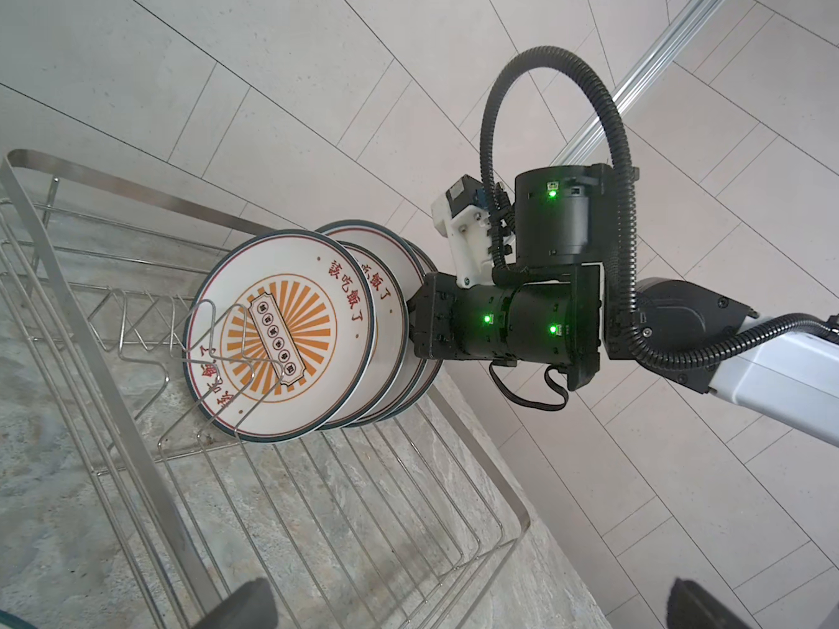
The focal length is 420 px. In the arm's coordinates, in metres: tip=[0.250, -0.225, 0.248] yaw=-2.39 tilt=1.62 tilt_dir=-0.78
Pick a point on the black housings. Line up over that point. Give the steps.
Black housings: at (537, 347)
Spot straight below the gripper: below the image
Error right in the image ≈ 0.056 m
Error up in the image ≈ 0.214 m
Image right, in the arm's axes = (cos(yaw), sin(yaw)) = (cos(-2.39), sin(-2.39)) = (-0.731, -0.683)
Image up, in the arm's axes = (-sin(yaw), cos(yaw)) = (0.683, -0.731)
Move = error right × image right + error up × image up = 0.056 × (-0.731, -0.683) + 0.214 × (0.683, -0.731) = (0.105, -0.195) m
Target = tip + move = (0.250, -0.225) + (0.105, -0.195) = (0.355, -0.420) m
Length of the move = √(0.105² + (-0.195)²) = 0.221 m
Already lined up (within 0.02 m)? 0.221 ≥ 0.02, so no
